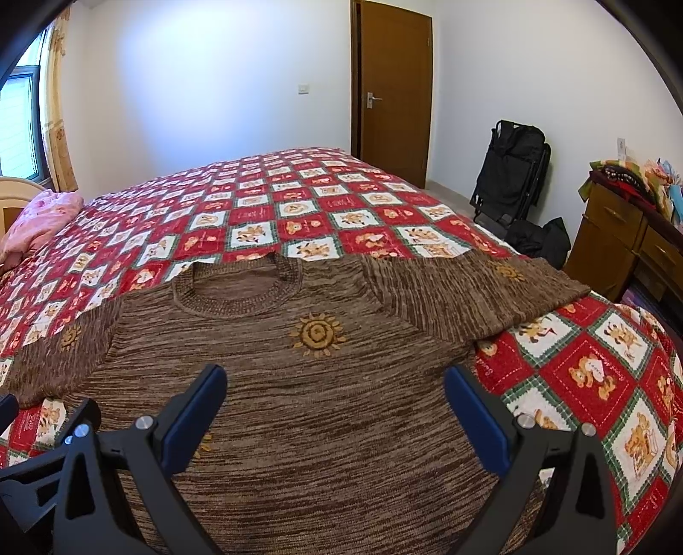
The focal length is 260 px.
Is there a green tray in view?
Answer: No.
Depth of the brown knitted sweater near column 299, row 405 from the viewer in cm? (Use "missing" if it's out of view.)
Answer: 19.0 cm.
